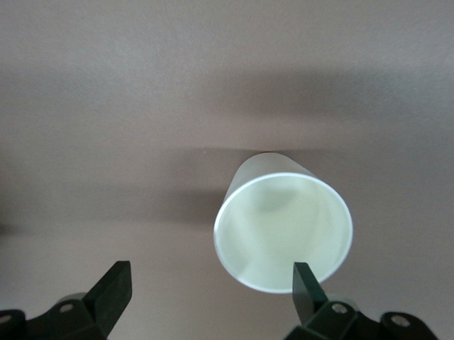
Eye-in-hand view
Prompt: Up or down in the image to point at the cup at (281, 217)?
Response: up

Prompt: Could you work out how far sideways the hand must move to line up with the cup at (281, 217)? Use mm.
Response: right 53

Prompt: Along the approach direction, how far is the cup at (281, 217) past the fingertips? Use mm.
Response: 63

